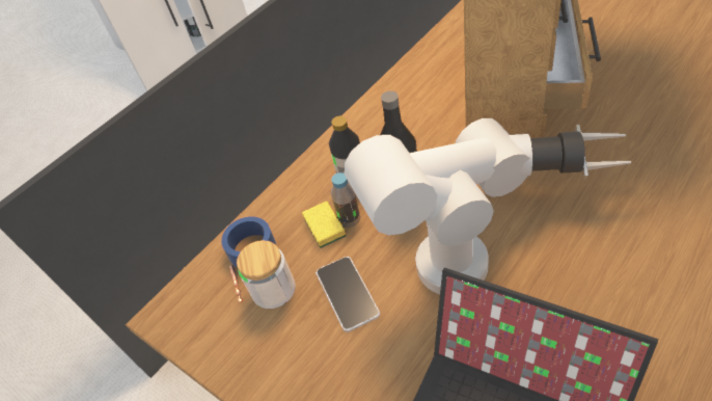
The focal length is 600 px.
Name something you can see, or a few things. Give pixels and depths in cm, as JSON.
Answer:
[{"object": "phone", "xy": [348, 294], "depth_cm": 114.0}, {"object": "laptop", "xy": [520, 384], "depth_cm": 96.1}, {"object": "bottle", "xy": [345, 201], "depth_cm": 119.2}, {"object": "jar", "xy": [266, 274], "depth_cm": 107.5}]

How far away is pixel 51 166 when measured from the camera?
1324 millimetres

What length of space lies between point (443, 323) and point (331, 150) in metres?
0.439

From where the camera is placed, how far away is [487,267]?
1.111 m

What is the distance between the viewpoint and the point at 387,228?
892 mm

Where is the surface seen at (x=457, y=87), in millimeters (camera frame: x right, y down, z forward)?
(254, -282, 1490)

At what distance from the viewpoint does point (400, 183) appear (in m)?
0.845

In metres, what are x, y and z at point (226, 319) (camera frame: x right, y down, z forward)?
(-0.246, 0.227, 1.157)

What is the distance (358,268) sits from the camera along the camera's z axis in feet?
3.888

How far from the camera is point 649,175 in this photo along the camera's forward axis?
4.010 ft

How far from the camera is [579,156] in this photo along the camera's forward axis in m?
1.092

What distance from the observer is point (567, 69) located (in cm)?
130.2

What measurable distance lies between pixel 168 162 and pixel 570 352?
110.2 centimetres

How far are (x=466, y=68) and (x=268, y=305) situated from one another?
1.951 ft

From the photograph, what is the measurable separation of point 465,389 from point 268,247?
0.429 meters
